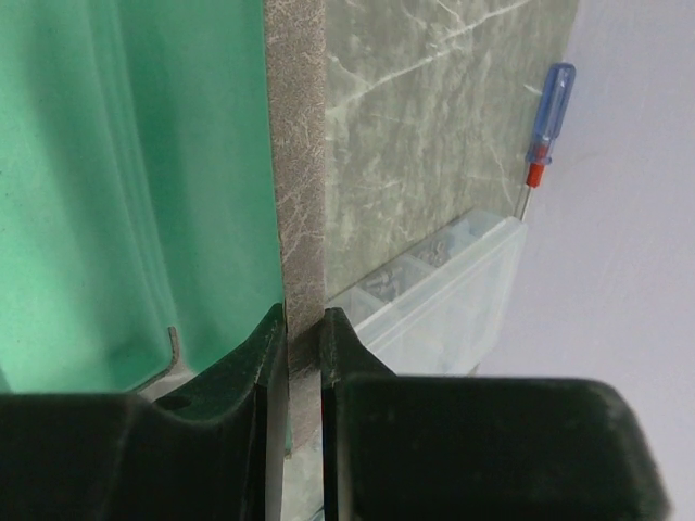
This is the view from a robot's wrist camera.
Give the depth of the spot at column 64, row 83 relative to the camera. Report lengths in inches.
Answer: Around 5.1 in.
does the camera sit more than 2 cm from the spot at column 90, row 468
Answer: Yes.
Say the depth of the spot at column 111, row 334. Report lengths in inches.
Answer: Around 6.9 in.
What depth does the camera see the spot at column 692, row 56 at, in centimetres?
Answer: Around 34.4 cm.
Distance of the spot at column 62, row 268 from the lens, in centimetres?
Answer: Around 15.2 cm.
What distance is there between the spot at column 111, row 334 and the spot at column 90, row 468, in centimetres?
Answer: Around 16.1 cm.
